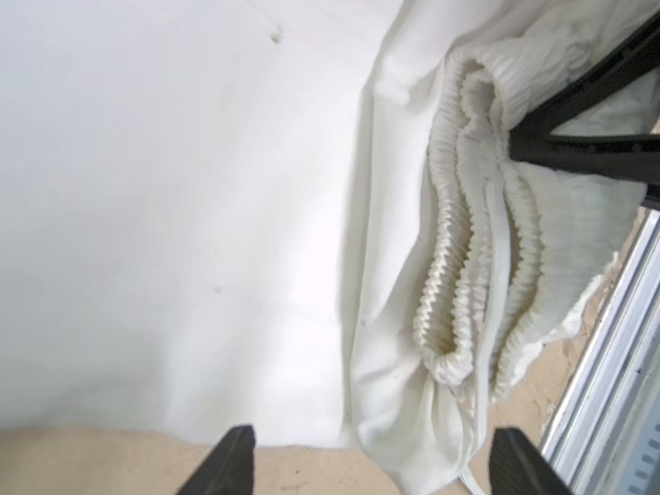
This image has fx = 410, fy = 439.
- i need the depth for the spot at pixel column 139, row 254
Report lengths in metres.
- Somewhere near 0.131 m.
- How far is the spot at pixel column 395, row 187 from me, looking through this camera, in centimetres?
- Somewhere near 14.9 cm.
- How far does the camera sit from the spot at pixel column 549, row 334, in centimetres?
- Roughly 15.4 cm from the viewpoint.
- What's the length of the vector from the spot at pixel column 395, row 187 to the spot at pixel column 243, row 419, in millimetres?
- Close to 96 mm.
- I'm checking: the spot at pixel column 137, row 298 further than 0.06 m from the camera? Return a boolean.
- true
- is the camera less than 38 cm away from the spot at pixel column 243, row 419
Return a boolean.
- true
